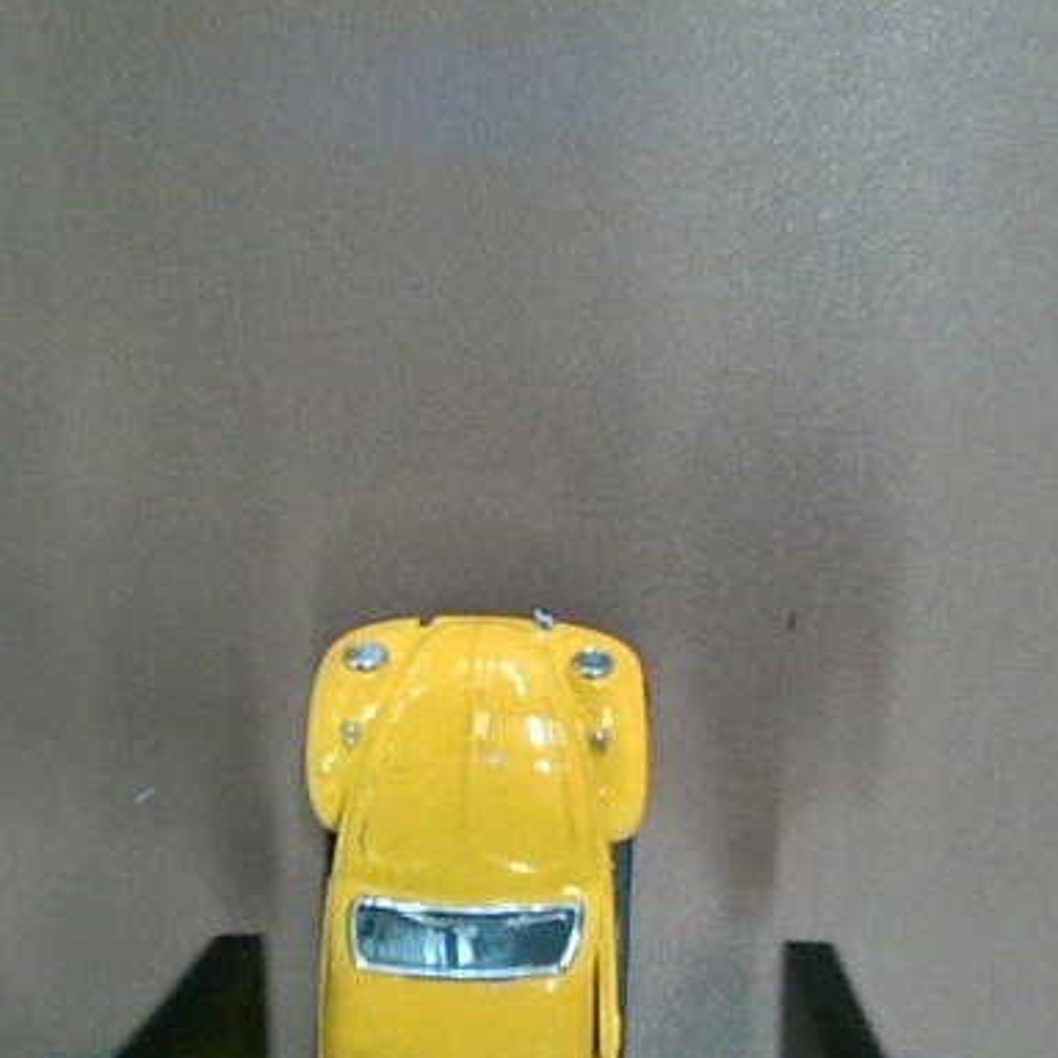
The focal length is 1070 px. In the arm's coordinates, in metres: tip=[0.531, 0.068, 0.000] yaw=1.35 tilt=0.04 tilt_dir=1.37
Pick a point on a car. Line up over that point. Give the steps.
Car: pixel (473, 948)
Going straight down, the gripper lands at: (533, 979)
Offset right in the image ~ -0.006 m
Offset up in the image ~ 0.018 m
Image right, in the arm's axes = (cos(yaw), sin(yaw)) = (cos(1.35), sin(1.35)) = (0.219, 0.976)
Image up, in the arm's axes = (-sin(yaw), cos(yaw)) = (-0.976, 0.219)
Move = offset right * image right + offset up * image up = -0.006 * (0.219, 0.976) + 0.018 * (-0.976, 0.219) = (-0.019, -0.002) m
New position = tip + move = (0.531, 0.068) + (-0.019, -0.002) = (0.512, 0.066) m
Distance to move = sqrt((-0.019)**2 + (-0.002)**2) = 0.019 m
Lined up to begin with (within 0.02 m)? 0.019 < 0.02, so yes
